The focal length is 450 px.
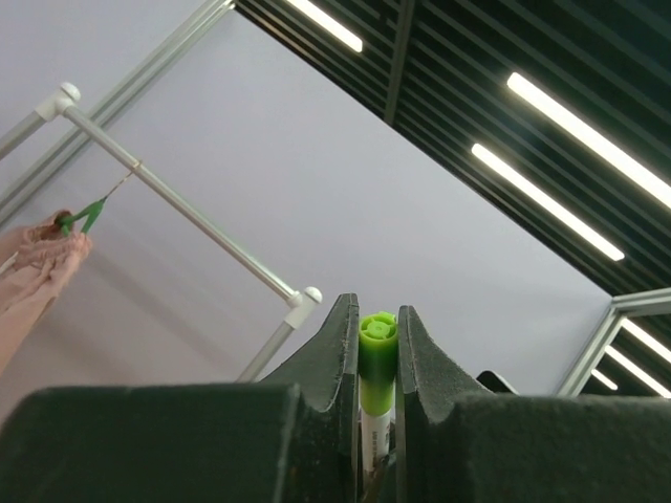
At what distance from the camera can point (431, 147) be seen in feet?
10.72

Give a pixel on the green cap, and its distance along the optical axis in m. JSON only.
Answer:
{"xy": [376, 351], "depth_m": 0.117}

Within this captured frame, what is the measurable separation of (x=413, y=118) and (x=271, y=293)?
2635 mm

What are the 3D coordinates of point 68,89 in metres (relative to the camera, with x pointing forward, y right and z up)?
(0.691, -0.382, 0.233)

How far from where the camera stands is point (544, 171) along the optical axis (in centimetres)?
256.3

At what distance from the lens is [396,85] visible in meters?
2.99

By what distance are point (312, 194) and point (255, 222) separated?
0.398 ft

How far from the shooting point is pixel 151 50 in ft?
3.12

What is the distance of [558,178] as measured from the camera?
99.23 inches

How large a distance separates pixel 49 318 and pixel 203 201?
33.4 centimetres

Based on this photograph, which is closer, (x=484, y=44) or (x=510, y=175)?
(x=484, y=44)

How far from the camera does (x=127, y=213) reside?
0.88m

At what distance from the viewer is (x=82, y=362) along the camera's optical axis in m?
0.83

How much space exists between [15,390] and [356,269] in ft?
2.03

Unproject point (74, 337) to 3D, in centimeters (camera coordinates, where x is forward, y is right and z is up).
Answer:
(83.8, -45.4, -15.2)

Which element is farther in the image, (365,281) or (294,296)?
(365,281)

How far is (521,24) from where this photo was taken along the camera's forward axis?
1.92 meters

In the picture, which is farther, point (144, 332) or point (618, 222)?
point (618, 222)
